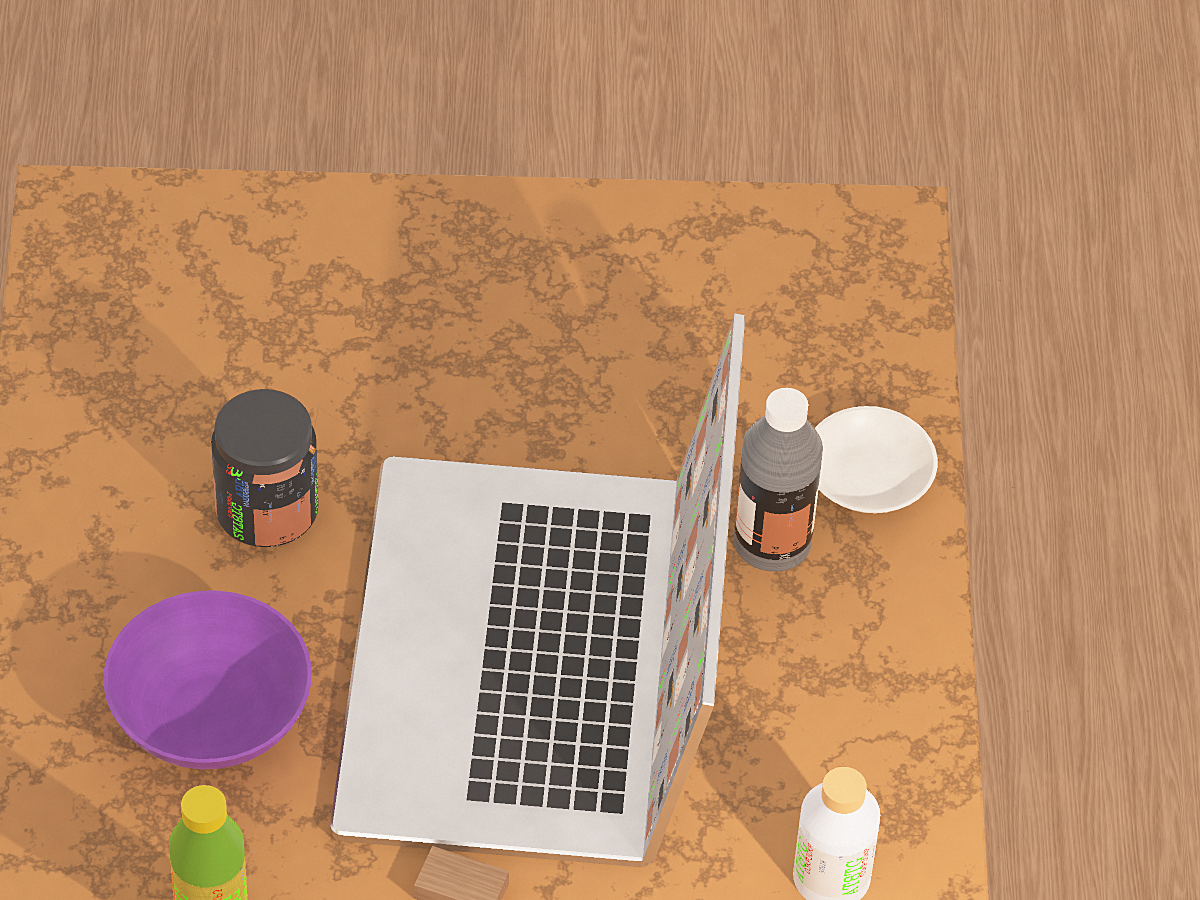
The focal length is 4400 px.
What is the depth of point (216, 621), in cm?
318.4
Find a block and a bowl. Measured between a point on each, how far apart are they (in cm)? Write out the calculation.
Block: at (459, 878), depth ≈ 307.1 cm
Bowl: at (875, 459), depth ≈ 332.2 cm
Offset across the image ≈ 42.3 cm
Depth offset = 332.2 − 307.1 = 25.1 cm
Total distance = √(offset across the image² + depth offset²) = √(42.3² + 25.1²) = 49.2 cm
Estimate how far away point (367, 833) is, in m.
3.10
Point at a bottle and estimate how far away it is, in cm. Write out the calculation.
Pixel: (207, 849)
Edges: (169, 845), (243, 841)
Apparent size = √((243 − 169)² + (845 − 841)²) = 74 px
True size ≈ 5.0 cm
Depth = focal length × true size / apparent size = 4400 × 5.0 / 74 = 297.3 cm
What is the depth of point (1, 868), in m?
3.08
